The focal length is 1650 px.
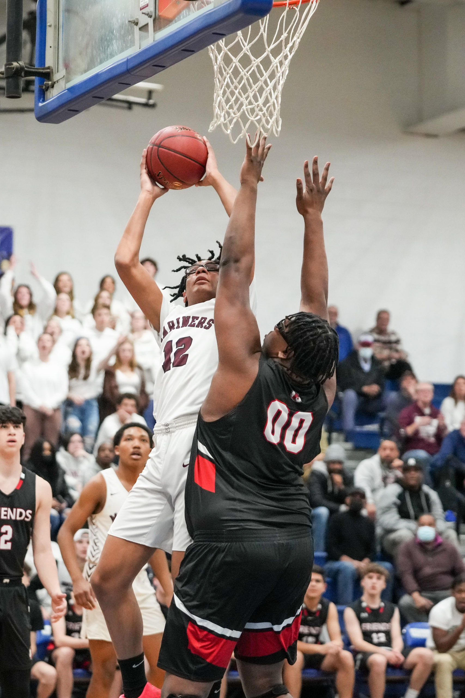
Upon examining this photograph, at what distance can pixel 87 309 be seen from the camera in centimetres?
2313

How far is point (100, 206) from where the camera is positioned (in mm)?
25950

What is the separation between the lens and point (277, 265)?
27.5 metres

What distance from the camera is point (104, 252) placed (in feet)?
84.6

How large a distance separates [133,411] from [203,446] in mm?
12222

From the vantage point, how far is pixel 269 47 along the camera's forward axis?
10.3m

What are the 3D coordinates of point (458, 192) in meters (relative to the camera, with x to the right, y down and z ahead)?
(4.08, -2.82, 29.74)

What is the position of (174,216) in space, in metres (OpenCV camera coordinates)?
(-0.94, -2.14, 26.69)

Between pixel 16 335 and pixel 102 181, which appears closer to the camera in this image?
pixel 16 335

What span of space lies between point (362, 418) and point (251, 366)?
57.3 ft

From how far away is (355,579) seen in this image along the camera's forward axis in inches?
679

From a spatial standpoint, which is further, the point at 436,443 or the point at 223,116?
the point at 436,443

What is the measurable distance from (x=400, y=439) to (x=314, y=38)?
9101mm

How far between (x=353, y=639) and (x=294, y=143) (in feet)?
46.0

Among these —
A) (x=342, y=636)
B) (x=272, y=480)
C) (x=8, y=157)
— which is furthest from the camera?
(x=8, y=157)

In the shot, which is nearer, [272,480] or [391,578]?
[272,480]

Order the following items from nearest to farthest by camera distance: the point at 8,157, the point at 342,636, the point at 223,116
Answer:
the point at 223,116 → the point at 342,636 → the point at 8,157

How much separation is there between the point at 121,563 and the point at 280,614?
1072 mm

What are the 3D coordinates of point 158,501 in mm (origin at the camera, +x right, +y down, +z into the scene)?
(-338, 696, 7545)

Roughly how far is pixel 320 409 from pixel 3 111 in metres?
18.6

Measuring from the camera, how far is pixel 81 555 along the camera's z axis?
599 inches

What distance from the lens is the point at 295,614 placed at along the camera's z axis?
6.78 metres

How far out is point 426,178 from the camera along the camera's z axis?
29.4m
